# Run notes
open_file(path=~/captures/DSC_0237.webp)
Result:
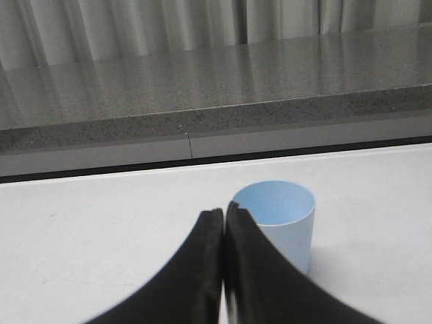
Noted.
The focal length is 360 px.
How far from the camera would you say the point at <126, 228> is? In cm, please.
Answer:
46.3
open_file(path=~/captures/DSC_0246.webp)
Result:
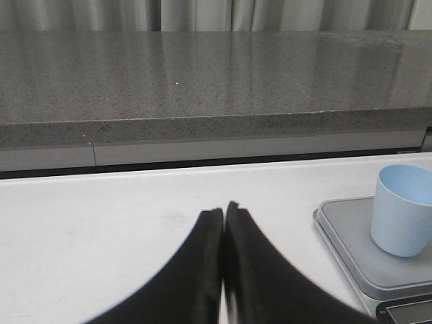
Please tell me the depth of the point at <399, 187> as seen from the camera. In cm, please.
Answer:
41.3
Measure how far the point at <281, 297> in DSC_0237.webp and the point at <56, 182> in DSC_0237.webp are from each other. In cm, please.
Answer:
60.3
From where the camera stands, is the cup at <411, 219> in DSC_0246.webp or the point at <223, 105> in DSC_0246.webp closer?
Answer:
cup at <411, 219> in DSC_0246.webp
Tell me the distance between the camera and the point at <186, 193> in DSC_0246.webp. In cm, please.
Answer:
55.9
